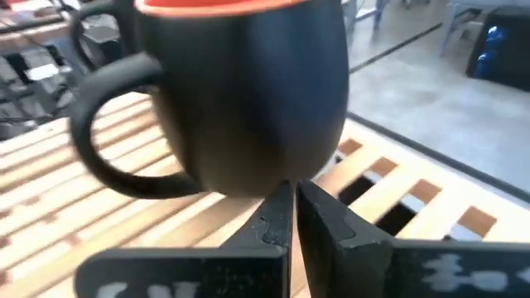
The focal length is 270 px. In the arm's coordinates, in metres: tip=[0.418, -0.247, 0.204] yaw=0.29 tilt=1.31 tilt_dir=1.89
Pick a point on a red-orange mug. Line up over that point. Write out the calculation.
Red-orange mug: pixel (248, 91)
Spot straight below the gripper: (295, 252)
Error right in the image: about -0.011 m
Error up in the image: about 0.012 m
Image right, in the arm's axes = (cos(yaw), sin(yaw)) = (cos(0.29), sin(0.29)) = (0.958, 0.286)
Image up, in the arm's axes = (-sin(yaw), cos(yaw)) = (-0.286, 0.958)
Move = error right * image right + error up * image up = -0.011 * (0.958, 0.286) + 0.012 * (-0.286, 0.958) = (-0.014, 0.008) m
Goal = tip + move = (0.418, -0.247) + (-0.014, 0.008) = (0.404, -0.239) m
Distance to move = sqrt((-0.014)^2 + 0.008^2) = 0.016 m
Lined up before moving (within 0.02 m)? 0.016 < 0.02, so yes
